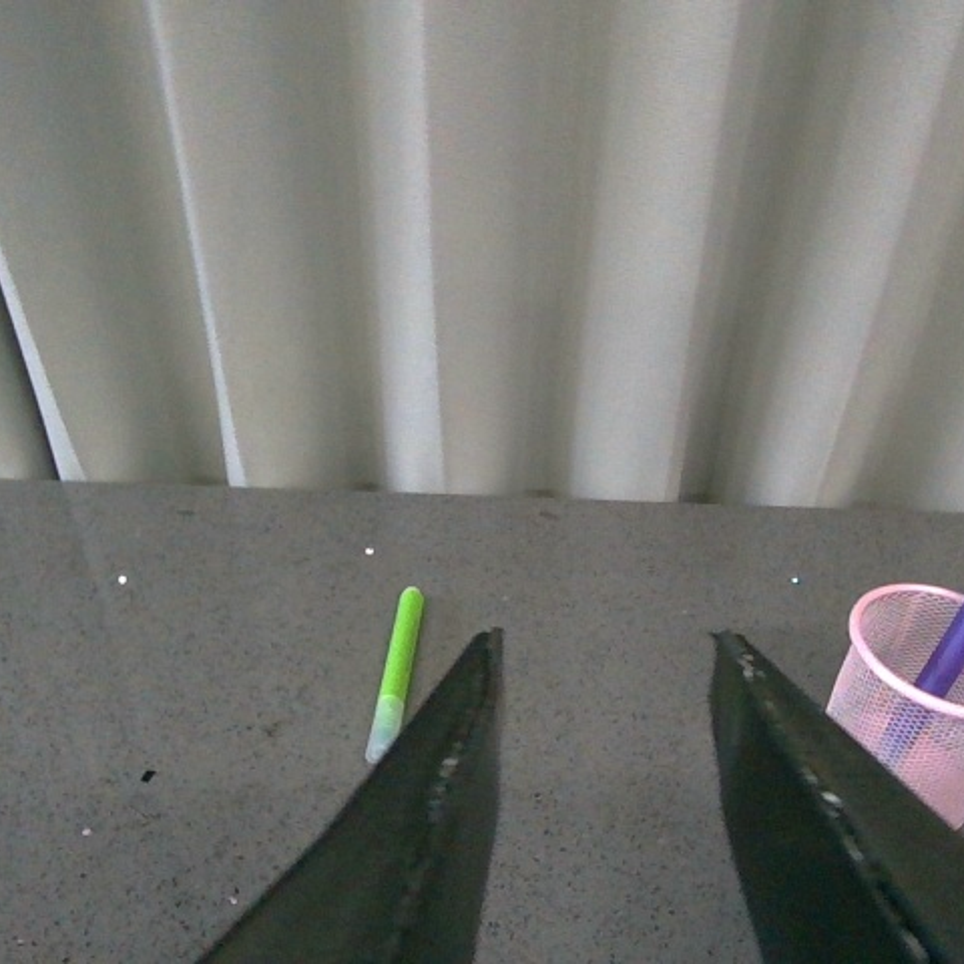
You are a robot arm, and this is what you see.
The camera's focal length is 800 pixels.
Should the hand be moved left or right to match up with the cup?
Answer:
Right, that's it.
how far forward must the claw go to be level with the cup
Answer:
Approx. 6.9 in.
